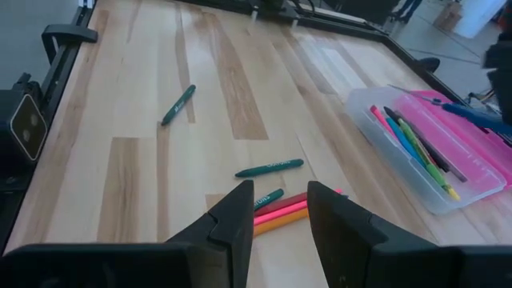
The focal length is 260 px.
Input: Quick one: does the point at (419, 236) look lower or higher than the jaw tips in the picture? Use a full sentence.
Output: In the picture, the point at (419, 236) appears lower than the jaw tips.
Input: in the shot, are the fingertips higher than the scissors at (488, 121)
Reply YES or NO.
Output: NO.
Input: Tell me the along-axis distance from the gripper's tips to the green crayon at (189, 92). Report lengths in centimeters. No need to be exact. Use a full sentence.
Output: Along the gripper's pointing direction, the green crayon at (189, 92) lies ahead of the fingertips by 25 cm.
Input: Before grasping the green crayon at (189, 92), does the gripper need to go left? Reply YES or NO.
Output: YES
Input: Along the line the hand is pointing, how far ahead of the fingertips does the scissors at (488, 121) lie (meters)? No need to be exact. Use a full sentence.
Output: The gripper's remaining advance to be level with the scissors at (488, 121) is 0.18 m.
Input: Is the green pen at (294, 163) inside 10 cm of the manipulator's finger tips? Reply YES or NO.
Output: NO
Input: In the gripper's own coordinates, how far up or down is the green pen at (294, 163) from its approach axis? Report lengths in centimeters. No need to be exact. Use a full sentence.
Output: For the arm to point straight at the green pen at (294, 163), its up/down shift in the gripper's own frame is 7 cm down.
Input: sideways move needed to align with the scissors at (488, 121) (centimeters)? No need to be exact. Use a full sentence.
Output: The left/right gap between the gripper fingers and the scissors at (488, 121) measures 25 cm right.
